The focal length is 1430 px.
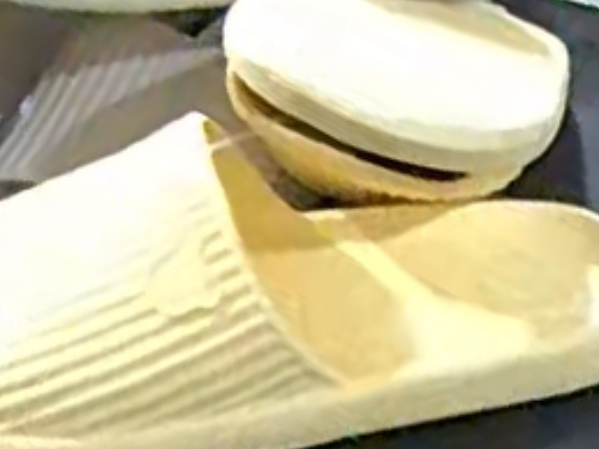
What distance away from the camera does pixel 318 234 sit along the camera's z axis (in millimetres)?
504

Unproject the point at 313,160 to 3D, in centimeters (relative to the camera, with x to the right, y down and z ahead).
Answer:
(0.5, -2.1, 47.6)

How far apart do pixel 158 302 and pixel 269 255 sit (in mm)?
61

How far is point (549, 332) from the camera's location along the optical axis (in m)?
0.468

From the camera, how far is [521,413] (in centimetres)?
46.0

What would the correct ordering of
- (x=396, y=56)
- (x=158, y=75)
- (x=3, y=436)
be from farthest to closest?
(x=158, y=75), (x=396, y=56), (x=3, y=436)

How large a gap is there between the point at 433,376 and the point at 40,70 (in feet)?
0.773

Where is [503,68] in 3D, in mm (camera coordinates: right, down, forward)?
(76, -58, 527)

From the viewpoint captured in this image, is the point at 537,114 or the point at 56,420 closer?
the point at 56,420

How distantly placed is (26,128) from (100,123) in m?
0.031

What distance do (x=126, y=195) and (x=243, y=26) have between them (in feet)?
0.217

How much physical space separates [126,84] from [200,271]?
158 millimetres

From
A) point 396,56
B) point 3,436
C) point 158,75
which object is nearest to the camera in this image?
point 3,436

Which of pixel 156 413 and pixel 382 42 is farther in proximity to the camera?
pixel 382 42

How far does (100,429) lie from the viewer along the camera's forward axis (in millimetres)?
437

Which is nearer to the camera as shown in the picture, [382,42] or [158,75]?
[382,42]

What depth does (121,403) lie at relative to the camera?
0.435 meters

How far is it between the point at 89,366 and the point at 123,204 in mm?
53

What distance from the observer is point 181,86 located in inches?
22.86

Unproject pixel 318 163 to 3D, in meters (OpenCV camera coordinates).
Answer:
(0.006, -0.020, 0.476)

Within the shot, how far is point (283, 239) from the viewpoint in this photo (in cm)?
49.4

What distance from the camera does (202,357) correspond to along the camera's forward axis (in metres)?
0.434

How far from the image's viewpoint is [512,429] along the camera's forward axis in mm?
456
